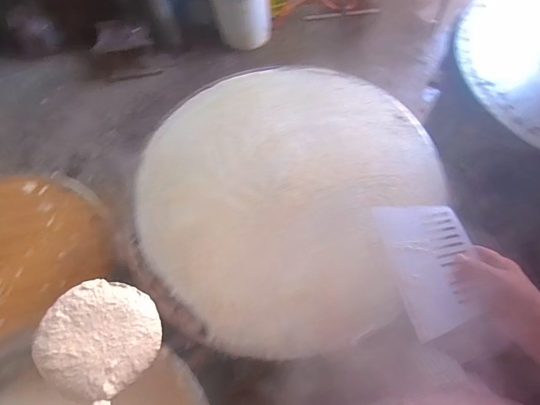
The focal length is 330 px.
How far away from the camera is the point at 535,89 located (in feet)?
2.336

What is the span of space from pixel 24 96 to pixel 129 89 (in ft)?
1.689

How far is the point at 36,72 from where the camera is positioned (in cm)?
181.1

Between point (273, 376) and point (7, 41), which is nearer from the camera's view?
point (273, 376)

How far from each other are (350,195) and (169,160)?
1.198 feet

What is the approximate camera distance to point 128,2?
171.9cm

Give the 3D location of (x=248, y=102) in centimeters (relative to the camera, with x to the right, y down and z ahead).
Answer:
(-4.7, -22.6, 74.3)

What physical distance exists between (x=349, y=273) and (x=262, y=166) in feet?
0.885

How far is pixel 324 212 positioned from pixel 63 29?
1885 mm

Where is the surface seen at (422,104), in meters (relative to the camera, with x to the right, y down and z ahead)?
(0.805, -0.517, 1.644)

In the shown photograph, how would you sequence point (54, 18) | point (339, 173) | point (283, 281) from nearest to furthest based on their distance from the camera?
point (283, 281), point (339, 173), point (54, 18)

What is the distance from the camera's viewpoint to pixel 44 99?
1.759 metres

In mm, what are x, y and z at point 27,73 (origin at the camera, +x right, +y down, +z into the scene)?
(-1255, -671, 1820)

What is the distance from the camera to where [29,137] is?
1.722 meters

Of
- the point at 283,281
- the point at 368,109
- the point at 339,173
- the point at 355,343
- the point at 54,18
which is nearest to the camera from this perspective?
the point at 355,343

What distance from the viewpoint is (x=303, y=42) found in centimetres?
195.8

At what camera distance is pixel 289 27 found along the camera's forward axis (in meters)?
1.934

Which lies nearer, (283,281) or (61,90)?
(283,281)

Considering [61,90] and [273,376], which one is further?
[61,90]

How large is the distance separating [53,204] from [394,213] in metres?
0.870

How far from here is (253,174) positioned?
650mm

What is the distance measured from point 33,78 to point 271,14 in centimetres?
131.2

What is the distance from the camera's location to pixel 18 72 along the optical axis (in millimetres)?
1830
